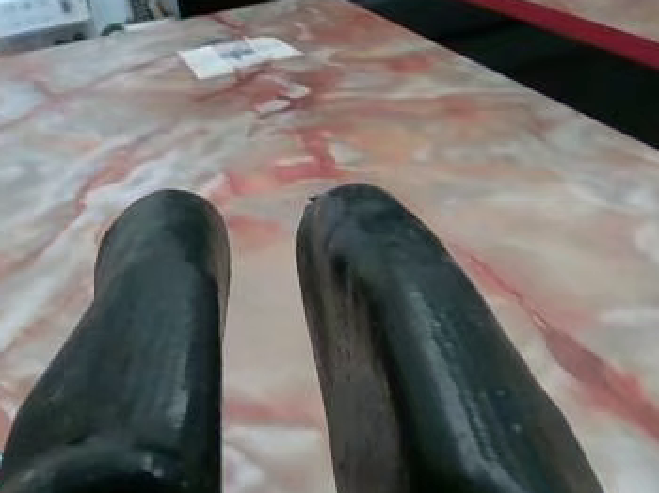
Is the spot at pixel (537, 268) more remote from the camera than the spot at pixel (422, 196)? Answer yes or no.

no

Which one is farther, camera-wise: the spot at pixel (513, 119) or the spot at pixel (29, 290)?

the spot at pixel (513, 119)

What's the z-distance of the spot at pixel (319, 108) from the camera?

approx. 58.9 cm

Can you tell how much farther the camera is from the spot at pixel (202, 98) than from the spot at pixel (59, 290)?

approx. 26.6 cm

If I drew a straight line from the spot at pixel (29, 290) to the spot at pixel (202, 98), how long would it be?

approx. 30.5 cm

